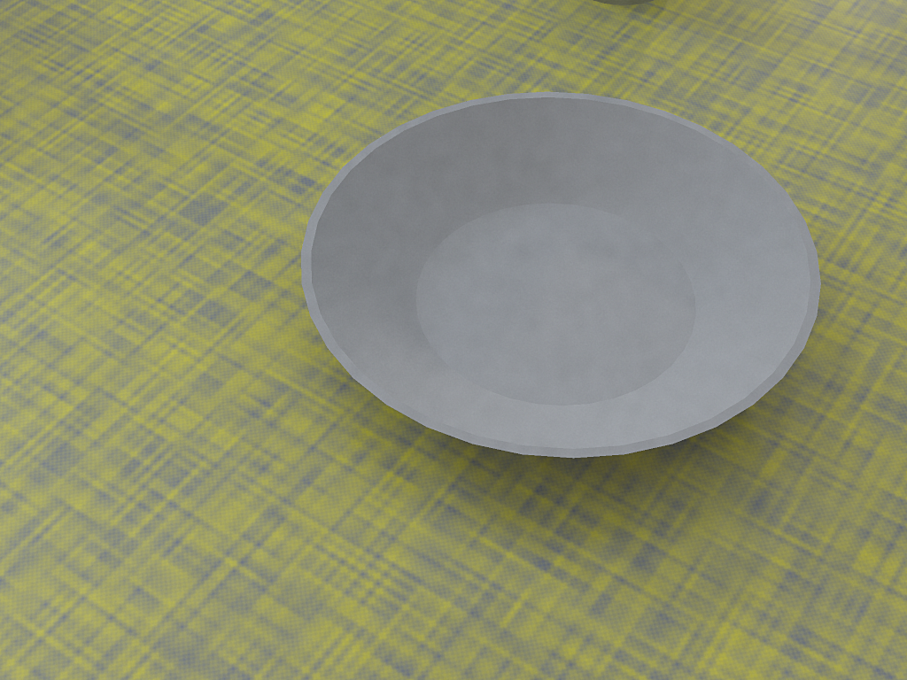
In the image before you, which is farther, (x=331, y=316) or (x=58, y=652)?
(x=331, y=316)

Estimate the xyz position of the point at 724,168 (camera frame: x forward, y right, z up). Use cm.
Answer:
(44.0, 8.7, 5.5)

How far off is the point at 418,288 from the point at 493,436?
0.256 ft

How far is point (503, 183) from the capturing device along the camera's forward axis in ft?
1.490

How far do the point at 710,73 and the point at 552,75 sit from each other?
59 mm

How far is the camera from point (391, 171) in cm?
44.2

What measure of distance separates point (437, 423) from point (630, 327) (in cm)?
8.1

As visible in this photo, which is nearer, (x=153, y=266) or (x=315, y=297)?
(x=315, y=297)

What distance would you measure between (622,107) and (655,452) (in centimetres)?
12.8

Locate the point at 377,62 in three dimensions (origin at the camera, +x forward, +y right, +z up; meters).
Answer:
(0.512, -0.028, 0.104)

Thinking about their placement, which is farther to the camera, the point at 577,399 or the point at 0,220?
the point at 0,220

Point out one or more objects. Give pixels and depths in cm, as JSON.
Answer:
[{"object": "plate", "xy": [561, 274], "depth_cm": 43.1}]

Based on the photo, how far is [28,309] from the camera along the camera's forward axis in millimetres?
427

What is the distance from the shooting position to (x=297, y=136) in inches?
19.01

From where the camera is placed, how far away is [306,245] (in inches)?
16.21

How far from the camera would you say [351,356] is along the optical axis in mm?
383

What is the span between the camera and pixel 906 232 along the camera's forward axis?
0.450 meters

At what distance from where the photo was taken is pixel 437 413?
1.220 ft
